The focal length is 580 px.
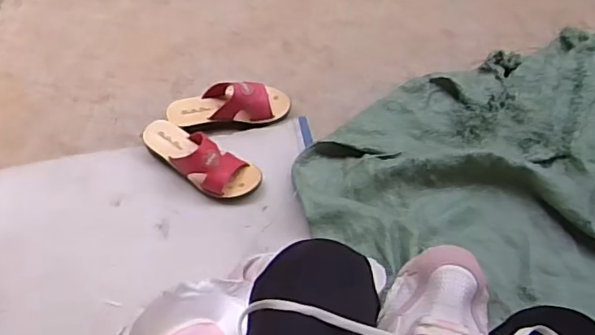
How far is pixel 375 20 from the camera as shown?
1.23 metres

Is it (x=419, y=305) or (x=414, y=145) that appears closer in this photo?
(x=419, y=305)

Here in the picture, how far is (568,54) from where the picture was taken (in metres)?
1.19

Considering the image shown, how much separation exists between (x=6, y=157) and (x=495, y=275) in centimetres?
89.6

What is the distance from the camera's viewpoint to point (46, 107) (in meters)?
1.11

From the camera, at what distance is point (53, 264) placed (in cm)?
95.0

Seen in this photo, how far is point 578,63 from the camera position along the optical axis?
3.867 ft

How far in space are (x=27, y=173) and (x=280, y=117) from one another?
467mm

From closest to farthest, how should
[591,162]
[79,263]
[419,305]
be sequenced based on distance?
[419,305], [79,263], [591,162]

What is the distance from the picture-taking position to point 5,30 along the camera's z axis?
122.9cm

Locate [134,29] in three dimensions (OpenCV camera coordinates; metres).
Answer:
(-0.355, -0.300, 1.255)

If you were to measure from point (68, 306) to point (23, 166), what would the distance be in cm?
27.8

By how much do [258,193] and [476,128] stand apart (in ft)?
1.42

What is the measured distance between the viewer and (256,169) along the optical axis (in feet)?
3.38

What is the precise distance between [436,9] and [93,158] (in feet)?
2.62

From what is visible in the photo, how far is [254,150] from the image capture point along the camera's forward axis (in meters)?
1.08

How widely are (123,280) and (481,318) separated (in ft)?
1.97

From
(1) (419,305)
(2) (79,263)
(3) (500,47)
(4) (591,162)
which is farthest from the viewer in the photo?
(3) (500,47)

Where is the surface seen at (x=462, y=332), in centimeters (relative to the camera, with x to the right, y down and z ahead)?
(14.5, 14.5, 50.6)

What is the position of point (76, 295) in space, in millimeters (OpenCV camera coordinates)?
(-357, 206, 927)

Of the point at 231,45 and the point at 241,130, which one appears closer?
the point at 241,130

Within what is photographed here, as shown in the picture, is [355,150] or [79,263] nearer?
[79,263]

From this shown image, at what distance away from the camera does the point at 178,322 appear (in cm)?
72.4
